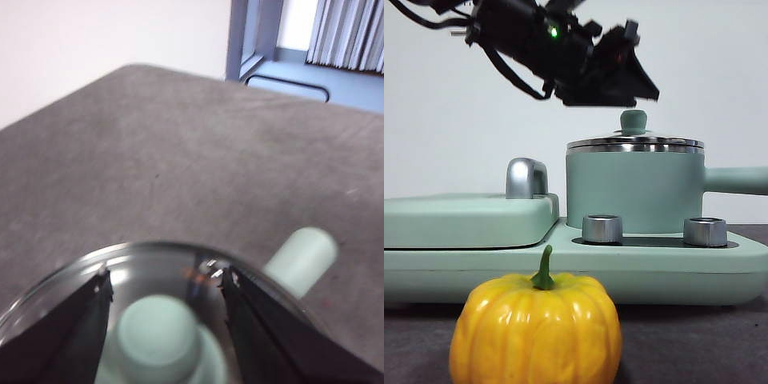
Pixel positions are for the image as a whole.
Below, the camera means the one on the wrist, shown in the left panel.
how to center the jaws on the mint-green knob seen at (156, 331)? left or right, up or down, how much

Left 3 millimetres, down 17 millimetres.

